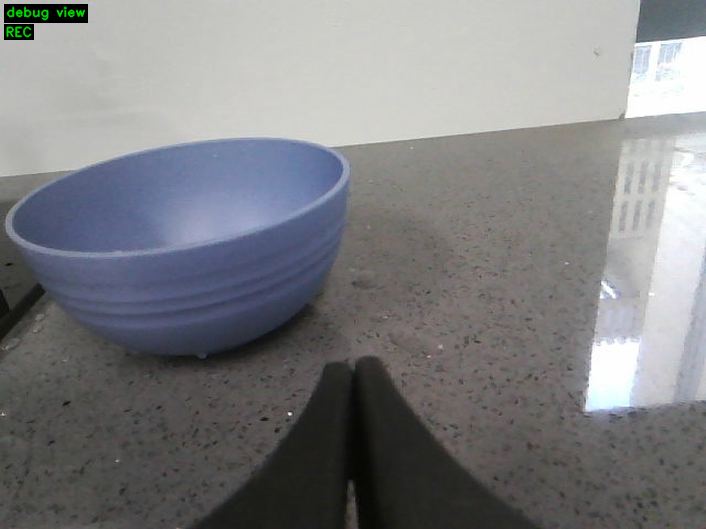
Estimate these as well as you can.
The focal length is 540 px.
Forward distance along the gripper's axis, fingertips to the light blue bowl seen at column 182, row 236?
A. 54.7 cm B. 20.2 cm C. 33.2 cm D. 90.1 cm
B.
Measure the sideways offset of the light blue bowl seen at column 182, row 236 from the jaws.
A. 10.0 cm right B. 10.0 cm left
B.
